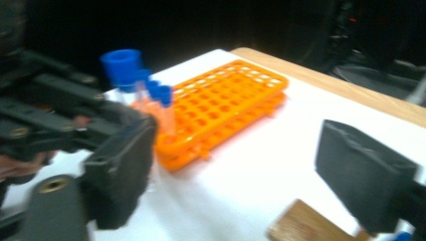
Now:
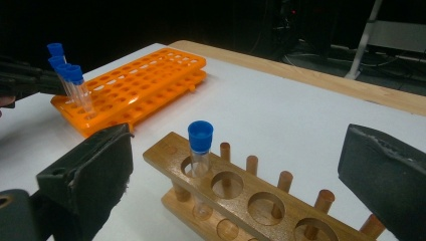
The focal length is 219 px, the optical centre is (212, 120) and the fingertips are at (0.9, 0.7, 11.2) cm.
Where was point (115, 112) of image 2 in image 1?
[194, 137]
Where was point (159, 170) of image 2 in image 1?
out of view
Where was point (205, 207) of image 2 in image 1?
out of view
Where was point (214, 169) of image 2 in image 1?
out of view
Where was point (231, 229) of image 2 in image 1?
out of view
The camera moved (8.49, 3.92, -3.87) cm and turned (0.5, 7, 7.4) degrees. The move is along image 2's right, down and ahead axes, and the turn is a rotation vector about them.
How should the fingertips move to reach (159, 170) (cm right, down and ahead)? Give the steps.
Match in image 1: out of view, so can't triangulate
Depth: about 17.4 cm
Right of the camera = (x - centre x) * depth / focal length = (159 - 212) * 17.4 / 219 = -4.2 cm
Down from the camera = (y - centre y) * depth / focal length = (170 - 120) * 17.4 / 219 = 4.0 cm
Offset = (right, down, depth) - fingertips = (-4.2, 4.0, 17.4) - (0.9, 0.7, 11.2) = (-5.1, 3.3, 6.2) cm
Is that point where the fingertips would close? no
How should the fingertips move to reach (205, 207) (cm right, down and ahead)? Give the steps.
Match in image 1: out of view, so can't triangulate
Depth: about 20.9 cm
Right of the camera = (x - centre x) * depth / focal length = (205 - 212) * 20.9 / 219 = -0.7 cm
Down from the camera = (y - centre y) * depth / focal length = (207 - 120) * 20.9 / 219 = 8.3 cm
Offset = (right, down, depth) - fingertips = (-0.7, 8.3, 20.9) - (0.9, 0.7, 11.2) = (-1.6, 7.6, 9.7) cm
Is that point where the fingertips would close? no
